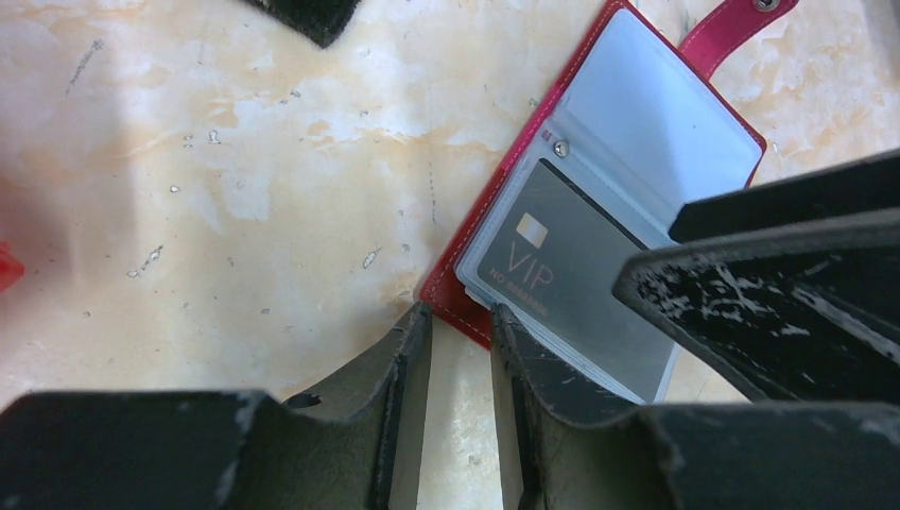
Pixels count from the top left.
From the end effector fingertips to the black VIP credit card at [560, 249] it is 5 centimetres.
